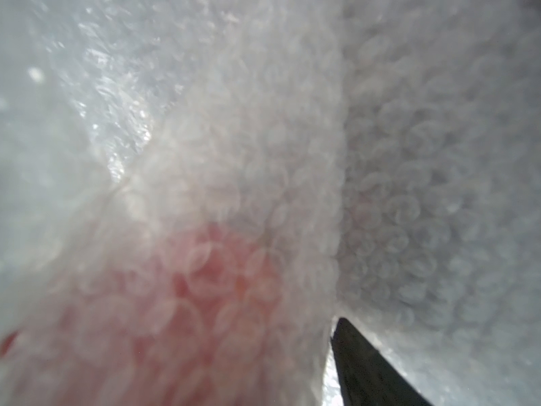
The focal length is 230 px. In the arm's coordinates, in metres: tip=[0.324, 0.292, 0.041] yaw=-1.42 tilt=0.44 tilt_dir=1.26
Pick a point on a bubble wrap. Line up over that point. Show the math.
Bubble wrap: pixel (127, 339)
Spot straight below the gripper: (266, 293)
Offset right in the picture ≈ -0.034 m
Offset up in the picture ≈ 0.007 m (measured in the arm's xy plane; from this camera angle, the point appears below the landing spot)
Picture right, in the arm's axes = (cos(yaw), sin(yaw)) = (cos(-1.42), sin(-1.42)) = (0.150, -0.989)
Picture up, in the arm's axes = (-sin(yaw), cos(yaw)) = (0.989, 0.150)
Move = offset right × picture right + offset up × picture up = -0.034 × (0.150, -0.989) + 0.007 × (0.989, 0.150) = (0.002, 0.035) m
Goal = tip + move = (0.324, 0.292) + (0.002, 0.035) = (0.326, 0.327) m
Length of the move = √(0.002² + 0.035²) = 0.035 m
Already lined up (within 0.02 m)? 0.035 ≥ 0.02, so no
